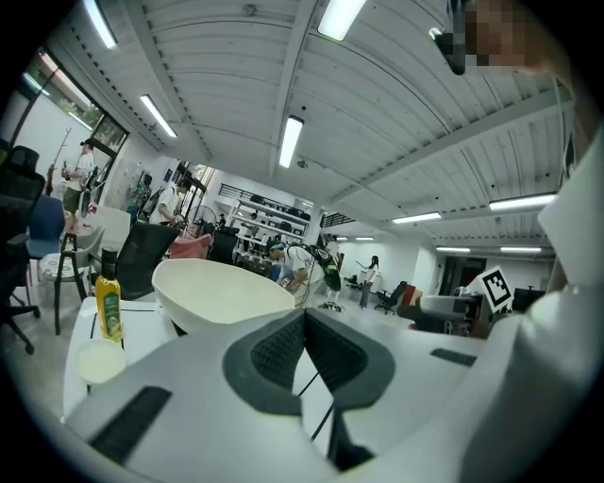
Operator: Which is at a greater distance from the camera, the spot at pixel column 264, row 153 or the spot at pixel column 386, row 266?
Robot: the spot at pixel column 386, row 266
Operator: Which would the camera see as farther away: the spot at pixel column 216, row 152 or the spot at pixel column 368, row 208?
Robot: the spot at pixel column 368, row 208
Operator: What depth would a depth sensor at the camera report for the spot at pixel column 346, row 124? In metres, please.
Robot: about 1.57 m
